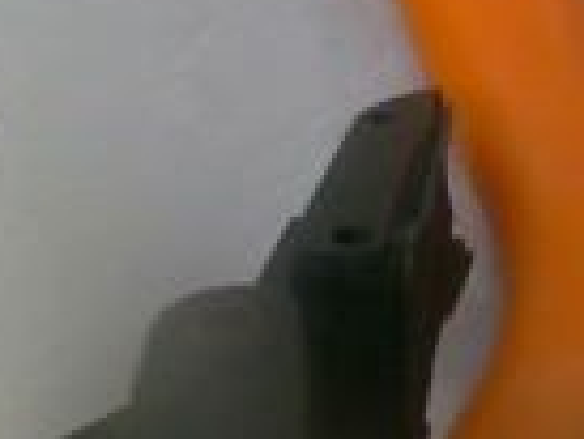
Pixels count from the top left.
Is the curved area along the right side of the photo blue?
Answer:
No, it is orange.
closer to camera: the point at column 53, row 351 or the point at column 347, row 202?
Answer:
the point at column 347, row 202
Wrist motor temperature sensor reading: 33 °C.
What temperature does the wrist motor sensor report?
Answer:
33 °C.
I want to know how far the point at column 522, row 125 is from the camera.
Answer:
3.6 inches
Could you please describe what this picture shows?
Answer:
The picture is a blurry close-up of a dark gripper-like part with small holes in it, in front of a pale grey surface and a curved orange area on the right.
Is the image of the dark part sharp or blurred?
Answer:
Blurred.
Looking at this photo, what's the depth of the point at column 270, row 27?
Answer:
5.5 inches
What's the z-distance of the point at column 223, row 202 from the camera?
Answer:
5.1 inches
